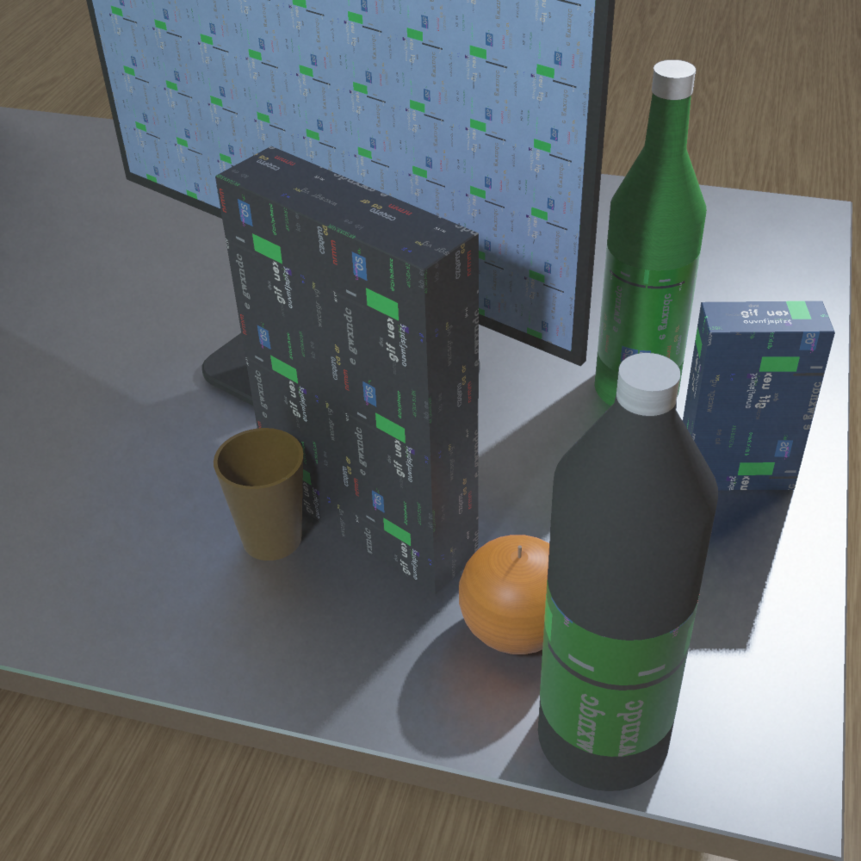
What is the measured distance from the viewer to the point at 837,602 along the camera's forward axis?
859mm

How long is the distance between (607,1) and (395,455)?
324mm

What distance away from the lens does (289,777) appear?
150.1 cm

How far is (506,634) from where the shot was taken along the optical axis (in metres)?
0.789

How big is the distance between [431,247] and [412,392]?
0.335 ft

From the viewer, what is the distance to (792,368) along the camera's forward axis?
863 mm

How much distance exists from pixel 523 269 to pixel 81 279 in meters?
0.553

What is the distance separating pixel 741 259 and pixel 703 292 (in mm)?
75

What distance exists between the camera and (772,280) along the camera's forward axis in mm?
1170

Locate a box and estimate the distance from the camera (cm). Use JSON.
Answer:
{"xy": [362, 355], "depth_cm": 76.8}

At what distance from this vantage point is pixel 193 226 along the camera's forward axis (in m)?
1.275

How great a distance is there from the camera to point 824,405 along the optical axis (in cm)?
102.4

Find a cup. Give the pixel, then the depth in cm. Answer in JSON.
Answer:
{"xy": [266, 505], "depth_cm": 85.4}

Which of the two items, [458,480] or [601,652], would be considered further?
[458,480]

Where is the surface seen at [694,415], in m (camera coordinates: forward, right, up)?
(0.901, 0.205, 0.012)

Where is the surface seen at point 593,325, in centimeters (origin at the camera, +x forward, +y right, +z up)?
(112.1, 15.8, 10.2)

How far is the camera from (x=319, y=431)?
0.858m

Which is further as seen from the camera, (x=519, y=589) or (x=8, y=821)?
(x=8, y=821)

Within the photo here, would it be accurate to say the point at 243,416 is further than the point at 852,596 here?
No
